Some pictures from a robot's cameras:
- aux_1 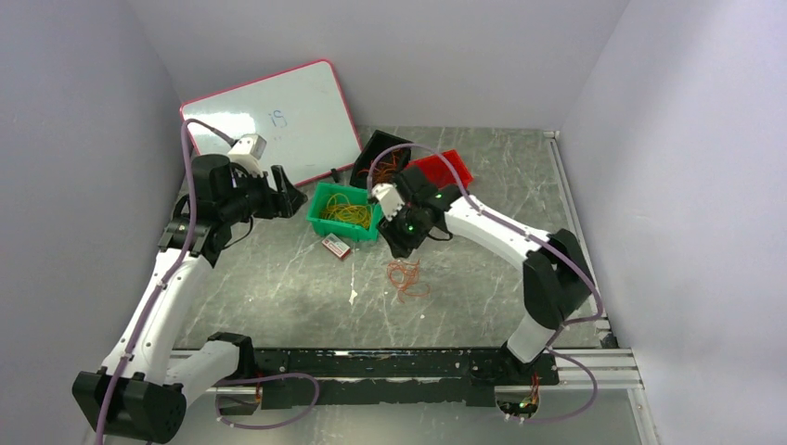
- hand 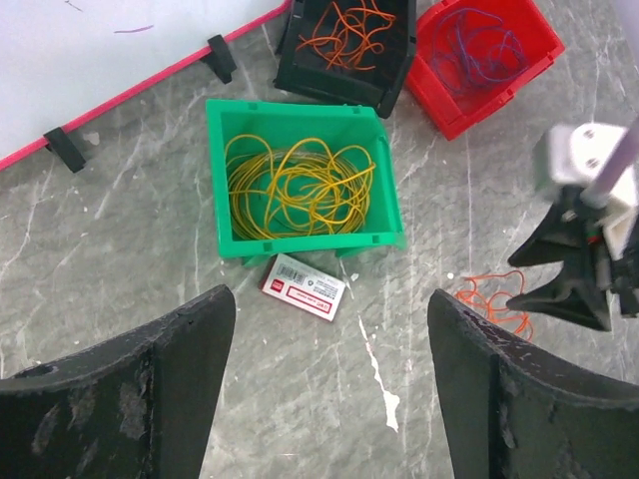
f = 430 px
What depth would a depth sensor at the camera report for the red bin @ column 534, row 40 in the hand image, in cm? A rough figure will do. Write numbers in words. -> Forty-nine centimetres.
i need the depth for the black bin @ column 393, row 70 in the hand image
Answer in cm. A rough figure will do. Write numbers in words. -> Forty-two centimetres.
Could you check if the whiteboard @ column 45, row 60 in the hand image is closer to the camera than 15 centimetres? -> No.
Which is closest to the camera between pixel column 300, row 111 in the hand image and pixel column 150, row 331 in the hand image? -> Pixel column 150, row 331 in the hand image.
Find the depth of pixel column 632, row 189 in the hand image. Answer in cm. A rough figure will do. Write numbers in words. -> Twenty-two centimetres.
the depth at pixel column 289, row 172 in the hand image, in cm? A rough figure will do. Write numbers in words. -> Thirty-nine centimetres.
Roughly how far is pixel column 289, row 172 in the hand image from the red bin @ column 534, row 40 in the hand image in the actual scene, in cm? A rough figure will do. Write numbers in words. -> Thirty-four centimetres.
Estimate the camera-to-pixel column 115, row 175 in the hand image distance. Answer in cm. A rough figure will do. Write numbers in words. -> Thirty-seven centimetres.
